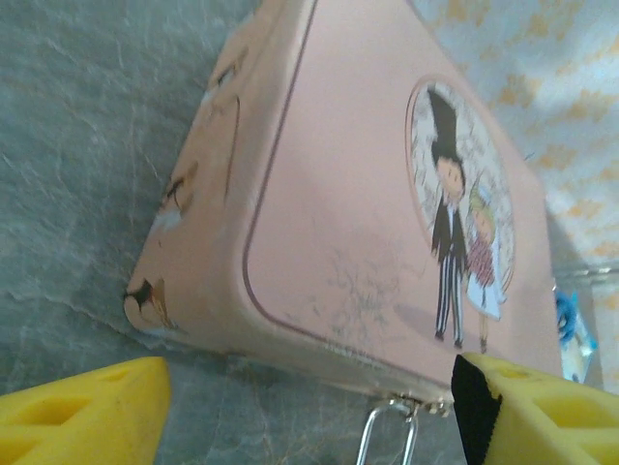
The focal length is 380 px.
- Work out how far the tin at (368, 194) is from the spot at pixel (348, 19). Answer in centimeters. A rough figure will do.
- roughly 7 cm
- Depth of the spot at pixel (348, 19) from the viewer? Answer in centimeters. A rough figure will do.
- roughly 15 cm
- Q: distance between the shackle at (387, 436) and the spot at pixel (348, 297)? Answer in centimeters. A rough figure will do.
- roughly 17 cm
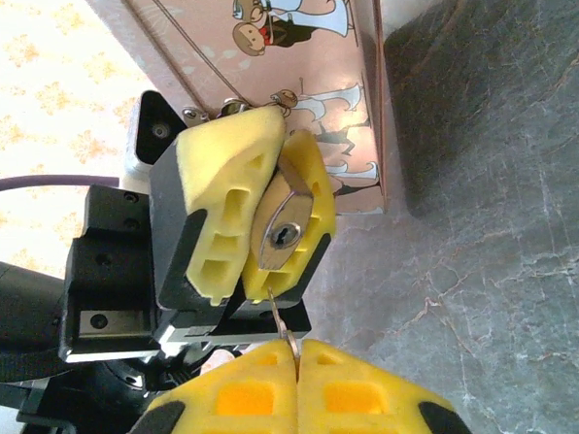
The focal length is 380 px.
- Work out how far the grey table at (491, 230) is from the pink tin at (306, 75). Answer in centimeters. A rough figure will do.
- roughly 11 cm
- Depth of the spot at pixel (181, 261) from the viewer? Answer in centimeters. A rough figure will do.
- roughly 12 cm
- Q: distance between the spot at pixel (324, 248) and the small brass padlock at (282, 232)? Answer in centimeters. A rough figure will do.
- roughly 3 cm
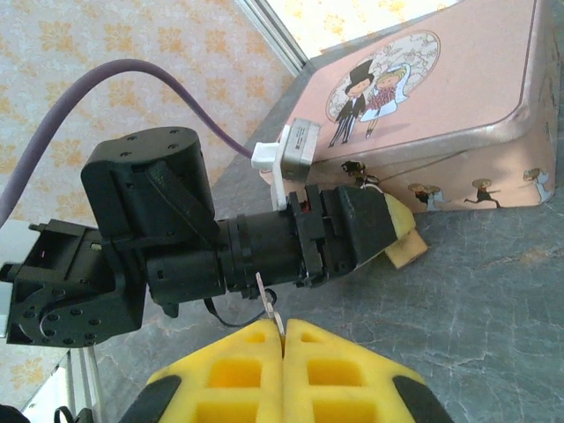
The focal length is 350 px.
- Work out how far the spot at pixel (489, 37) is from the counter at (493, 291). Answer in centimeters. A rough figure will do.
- roughly 19 cm
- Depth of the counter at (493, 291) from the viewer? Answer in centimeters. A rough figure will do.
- roughly 23 cm
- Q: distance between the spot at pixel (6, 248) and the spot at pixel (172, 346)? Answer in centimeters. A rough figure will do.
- roughly 27 cm
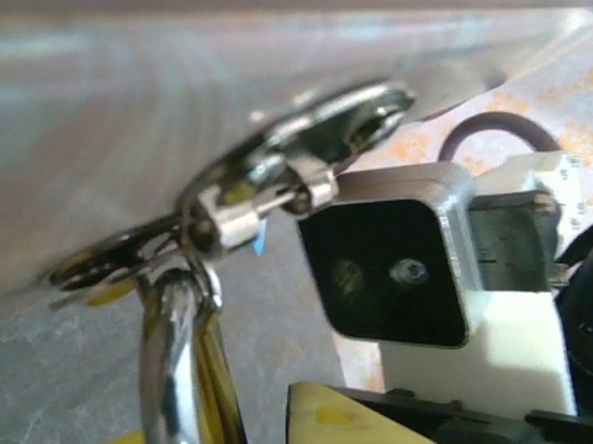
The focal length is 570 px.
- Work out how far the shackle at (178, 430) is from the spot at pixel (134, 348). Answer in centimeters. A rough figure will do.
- roughly 23 cm
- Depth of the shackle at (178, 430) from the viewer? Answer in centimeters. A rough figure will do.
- roughly 6 cm
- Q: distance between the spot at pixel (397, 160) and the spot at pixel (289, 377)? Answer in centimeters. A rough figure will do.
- roughly 39 cm
